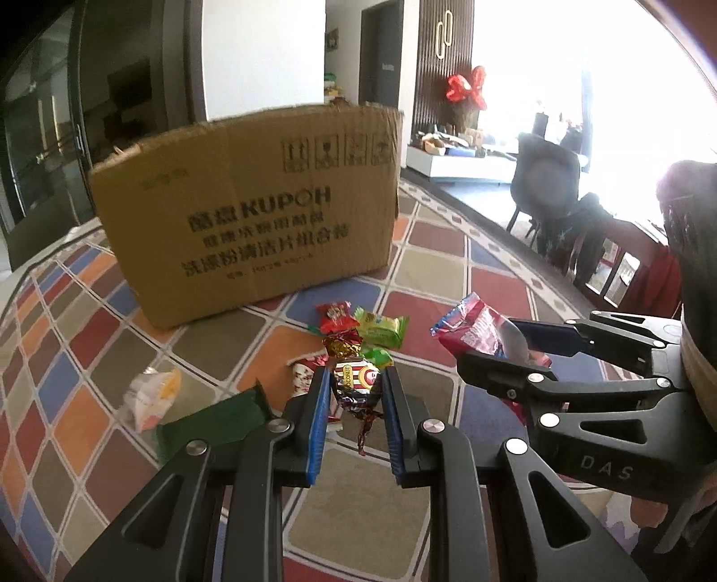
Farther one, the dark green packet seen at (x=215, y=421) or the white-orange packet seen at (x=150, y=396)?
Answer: I'd go with the dark green packet.
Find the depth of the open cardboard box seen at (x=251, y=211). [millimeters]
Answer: 172 millimeters, roughly.
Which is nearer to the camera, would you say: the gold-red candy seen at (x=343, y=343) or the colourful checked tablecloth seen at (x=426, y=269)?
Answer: The gold-red candy is in front.
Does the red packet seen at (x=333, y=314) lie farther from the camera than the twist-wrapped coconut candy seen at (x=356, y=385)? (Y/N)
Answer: Y.
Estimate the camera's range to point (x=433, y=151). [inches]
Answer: Its depth is about 77.9 inches.
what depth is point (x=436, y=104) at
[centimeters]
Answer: The camera is 200.9 centimeters from point (x=436, y=104).
